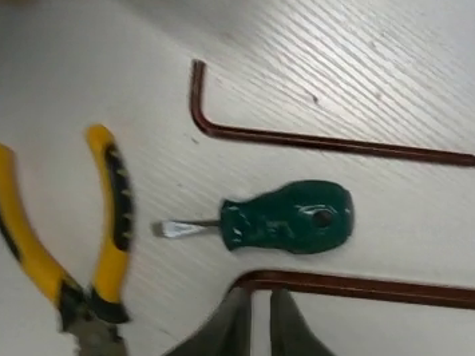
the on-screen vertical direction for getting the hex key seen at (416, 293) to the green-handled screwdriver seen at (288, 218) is up
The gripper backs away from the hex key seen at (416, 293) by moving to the left.
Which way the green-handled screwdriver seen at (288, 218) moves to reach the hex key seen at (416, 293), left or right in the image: right.
